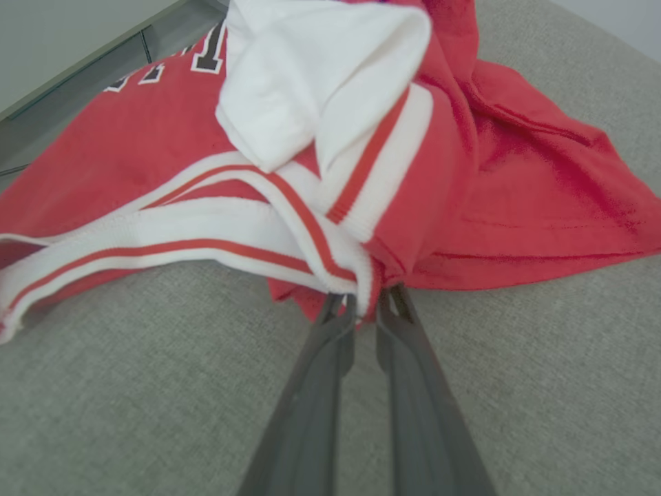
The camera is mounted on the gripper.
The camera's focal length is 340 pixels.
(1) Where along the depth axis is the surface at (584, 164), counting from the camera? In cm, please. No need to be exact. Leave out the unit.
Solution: 12
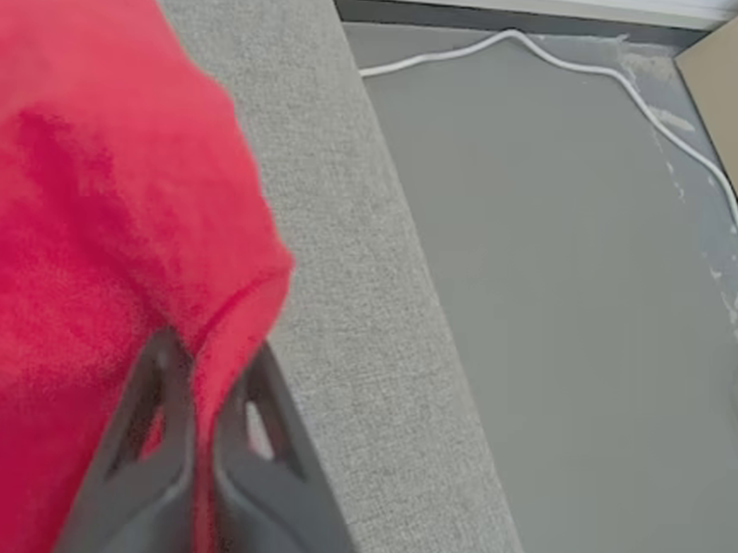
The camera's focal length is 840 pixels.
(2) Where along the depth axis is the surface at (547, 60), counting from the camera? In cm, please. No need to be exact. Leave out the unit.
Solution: 97
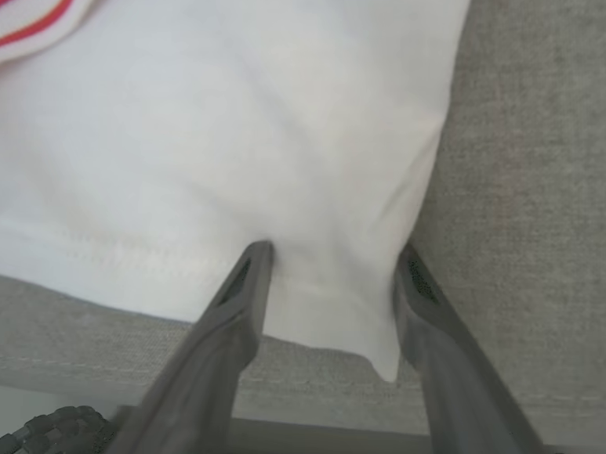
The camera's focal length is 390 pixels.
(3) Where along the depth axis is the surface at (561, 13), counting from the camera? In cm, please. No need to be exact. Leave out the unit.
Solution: 6
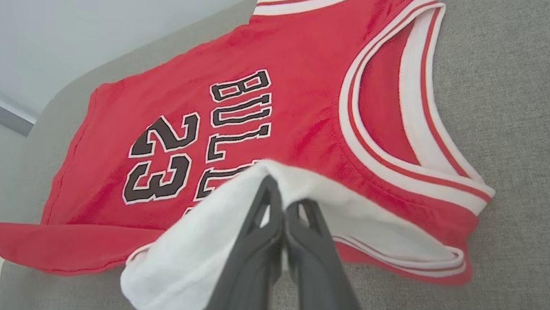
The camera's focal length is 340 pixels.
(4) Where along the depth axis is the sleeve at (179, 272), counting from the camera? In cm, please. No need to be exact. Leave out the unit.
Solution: 14
